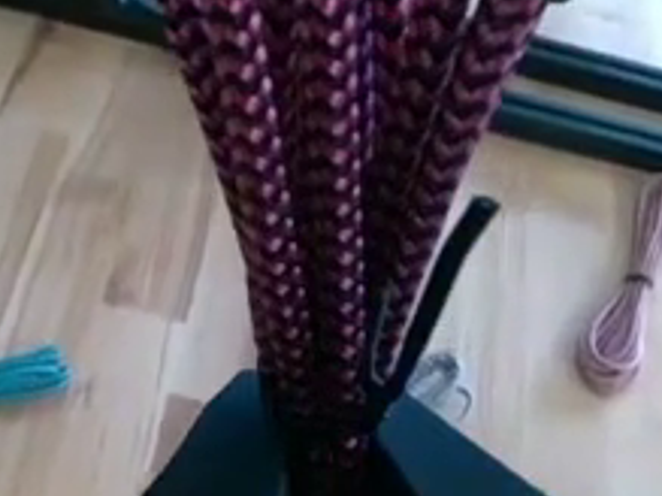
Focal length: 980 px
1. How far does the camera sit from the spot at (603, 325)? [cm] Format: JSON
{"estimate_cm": 54.7}
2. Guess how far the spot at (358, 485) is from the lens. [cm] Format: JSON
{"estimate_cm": 8.8}
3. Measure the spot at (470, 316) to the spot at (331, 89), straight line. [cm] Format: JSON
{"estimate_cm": 46.6}
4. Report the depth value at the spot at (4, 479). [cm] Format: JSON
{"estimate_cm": 42.4}
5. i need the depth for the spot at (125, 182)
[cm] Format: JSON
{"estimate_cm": 52.8}
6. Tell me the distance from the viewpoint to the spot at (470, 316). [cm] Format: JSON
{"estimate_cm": 53.7}
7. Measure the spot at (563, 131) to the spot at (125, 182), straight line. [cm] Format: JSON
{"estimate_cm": 27.2}
